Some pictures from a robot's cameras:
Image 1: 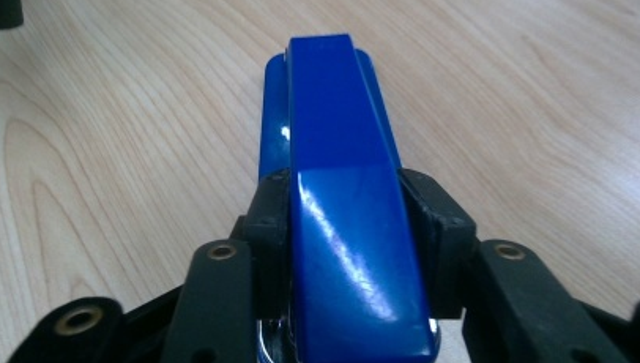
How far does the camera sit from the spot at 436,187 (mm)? about 87 mm
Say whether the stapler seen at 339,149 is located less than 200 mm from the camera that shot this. yes
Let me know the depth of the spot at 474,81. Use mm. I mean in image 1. about 161 mm
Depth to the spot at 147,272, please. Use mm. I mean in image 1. about 124 mm
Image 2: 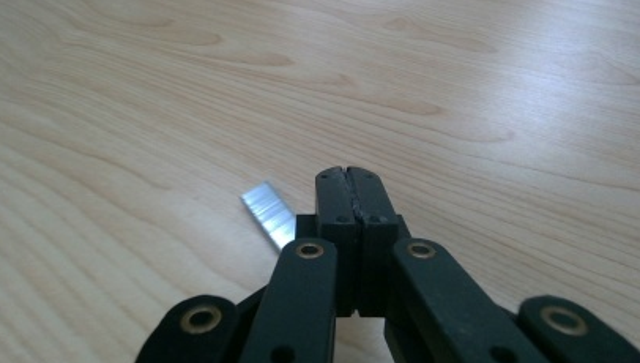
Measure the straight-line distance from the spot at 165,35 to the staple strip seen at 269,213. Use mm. about 149 mm
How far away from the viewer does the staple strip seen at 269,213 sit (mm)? about 134 mm
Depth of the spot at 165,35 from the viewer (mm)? about 210 mm
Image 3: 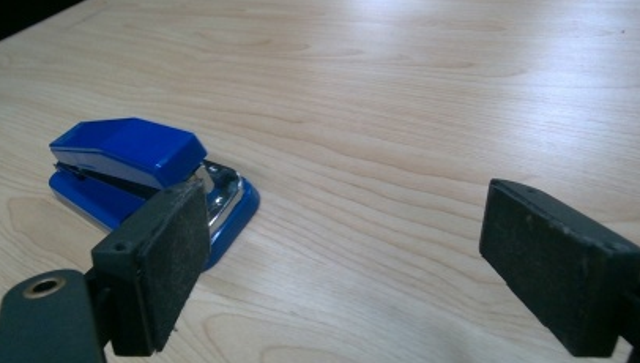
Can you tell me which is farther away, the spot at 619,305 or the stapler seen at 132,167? the stapler seen at 132,167
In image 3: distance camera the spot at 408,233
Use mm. about 160 mm
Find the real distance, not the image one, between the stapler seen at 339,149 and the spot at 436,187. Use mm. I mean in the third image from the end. about 26 mm
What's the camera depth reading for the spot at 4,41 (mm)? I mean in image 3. about 431 mm
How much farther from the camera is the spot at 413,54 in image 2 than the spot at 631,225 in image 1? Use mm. 58 mm
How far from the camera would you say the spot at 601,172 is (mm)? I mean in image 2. about 139 mm
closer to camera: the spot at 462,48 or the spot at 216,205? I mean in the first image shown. the spot at 216,205
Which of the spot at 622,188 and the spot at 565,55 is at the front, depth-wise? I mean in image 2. the spot at 622,188
